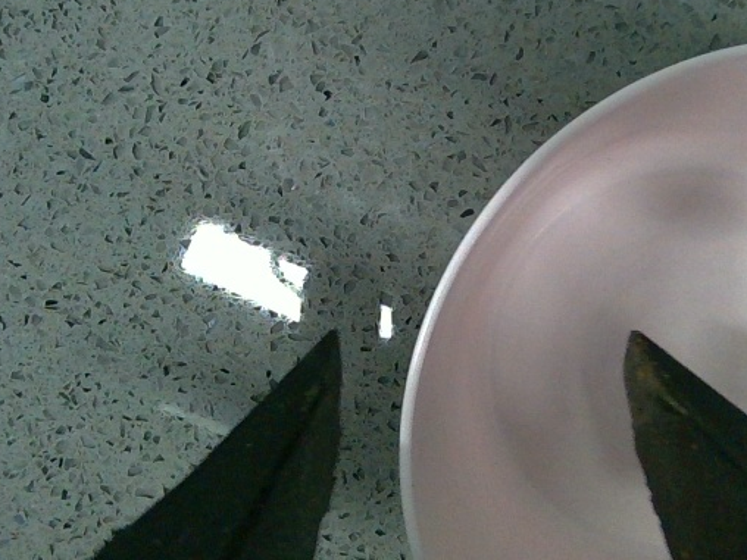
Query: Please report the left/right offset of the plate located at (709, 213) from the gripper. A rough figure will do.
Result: Roughly 5 centimeters to the right for the plate located at (709, 213).
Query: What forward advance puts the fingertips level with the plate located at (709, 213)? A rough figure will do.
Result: 3 centimeters forward.
